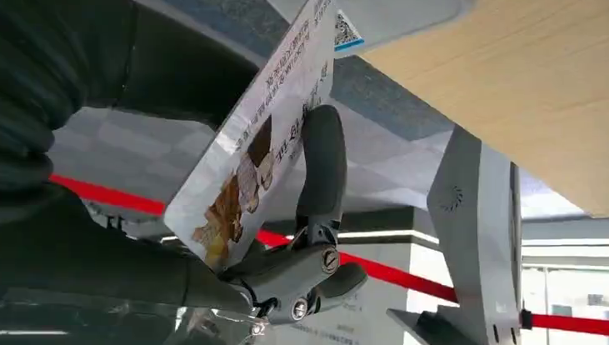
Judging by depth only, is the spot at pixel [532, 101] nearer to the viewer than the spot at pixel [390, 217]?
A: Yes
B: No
A: Yes
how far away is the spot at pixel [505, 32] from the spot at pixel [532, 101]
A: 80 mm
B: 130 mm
A: 80 mm
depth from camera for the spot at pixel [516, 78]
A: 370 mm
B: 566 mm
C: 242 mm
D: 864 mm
C: 242 mm
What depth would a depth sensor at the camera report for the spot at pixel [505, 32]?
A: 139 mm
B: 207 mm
B: 207 mm
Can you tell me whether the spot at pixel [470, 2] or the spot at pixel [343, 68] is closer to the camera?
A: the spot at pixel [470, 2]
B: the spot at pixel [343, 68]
A: the spot at pixel [470, 2]
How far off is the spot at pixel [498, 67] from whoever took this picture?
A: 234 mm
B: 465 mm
A: 234 mm
